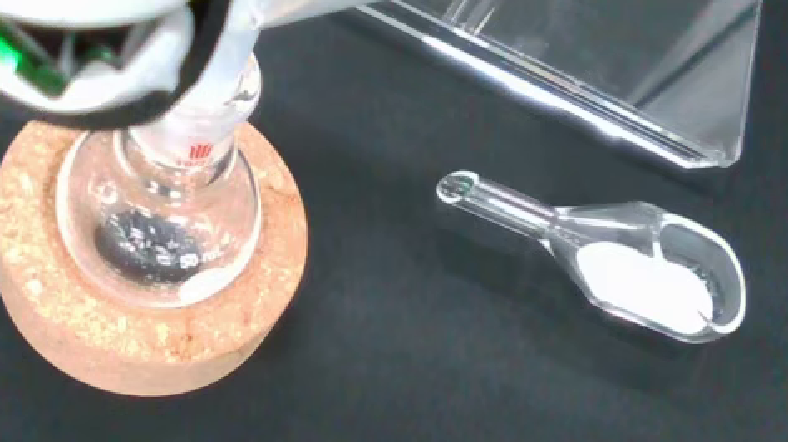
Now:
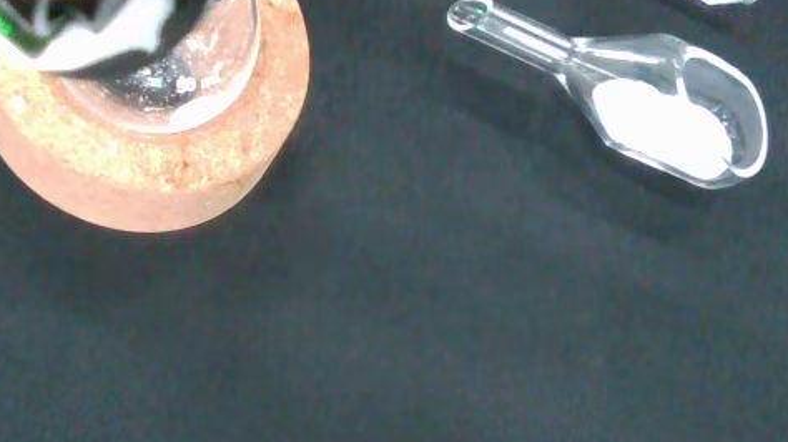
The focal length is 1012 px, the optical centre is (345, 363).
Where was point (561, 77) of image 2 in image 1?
[545, 242]
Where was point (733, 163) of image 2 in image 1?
[713, 320]
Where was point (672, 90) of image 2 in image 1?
[650, 252]
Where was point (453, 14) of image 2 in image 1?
[442, 187]
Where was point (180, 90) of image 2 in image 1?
[184, 265]
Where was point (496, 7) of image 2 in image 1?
[482, 181]
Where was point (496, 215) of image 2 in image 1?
[486, 371]
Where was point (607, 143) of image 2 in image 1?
[592, 302]
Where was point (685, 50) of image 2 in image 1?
[662, 217]
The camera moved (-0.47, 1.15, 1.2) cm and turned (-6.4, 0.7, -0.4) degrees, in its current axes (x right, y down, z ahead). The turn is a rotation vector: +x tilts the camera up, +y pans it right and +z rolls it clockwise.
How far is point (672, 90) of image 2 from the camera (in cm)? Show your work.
Same point in image 1: (650, 252)
Lens distortion: small
Without the rotation = (650, 252) rotated by (6.4, -0.7, 0.4) degrees = (643, 138)
Disparity in y = 138 − 90 = 48 px
Pixels from centre = 138 − 363 = -225 px
Depth = (focal length × move down − pixels from centre × move ahead) / disparity = (1012 × 1.15 − (-225) × 1.2) / 48 = (1163.8 − (-270)) / 48 = 1433.8 / 48 = 29.9 cm
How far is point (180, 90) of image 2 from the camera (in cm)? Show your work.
Same point in image 1: (184, 265)
Lens distortion: small
Without the rotation = (184, 265) rotated by (6.4, -0.7, 0.4) degrees = (169, 148)
Disparity in y = 148 − 90 = 58 px
Pixels from centre = 148 − 363 = -215 px
Depth = (focal length × move down − pixels from centre × move ahead) / disparity = (1012 × 1.15 − (-215) × 1.2) / 58 = (1163.8 − (-258)) / 58 = 1421.8 / 58 = 24.5 cm
